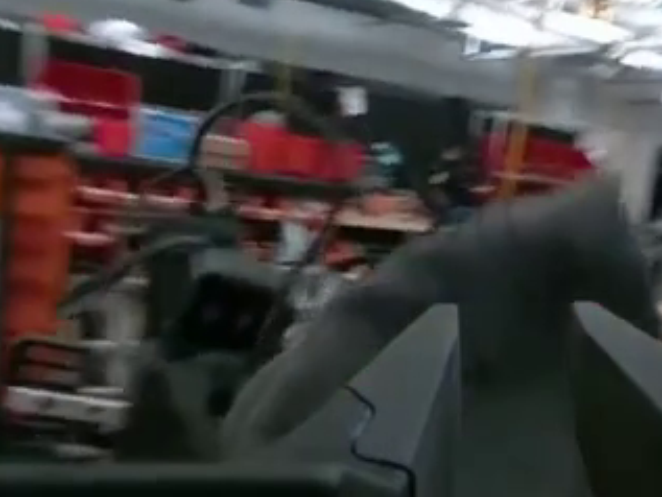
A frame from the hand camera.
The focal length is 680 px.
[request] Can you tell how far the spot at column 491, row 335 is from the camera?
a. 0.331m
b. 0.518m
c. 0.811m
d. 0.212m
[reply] d. 0.212m
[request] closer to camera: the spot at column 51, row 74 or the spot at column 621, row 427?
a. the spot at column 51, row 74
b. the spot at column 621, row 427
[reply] b. the spot at column 621, row 427
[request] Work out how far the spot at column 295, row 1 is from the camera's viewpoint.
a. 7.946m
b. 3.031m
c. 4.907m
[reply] c. 4.907m
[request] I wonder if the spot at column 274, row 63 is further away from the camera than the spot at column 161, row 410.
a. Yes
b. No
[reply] a. Yes
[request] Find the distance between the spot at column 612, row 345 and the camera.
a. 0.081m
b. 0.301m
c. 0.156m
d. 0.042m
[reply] a. 0.081m
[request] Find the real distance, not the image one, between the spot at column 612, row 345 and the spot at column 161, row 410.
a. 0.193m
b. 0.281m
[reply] b. 0.281m
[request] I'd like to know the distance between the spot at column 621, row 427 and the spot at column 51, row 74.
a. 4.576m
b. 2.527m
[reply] a. 4.576m
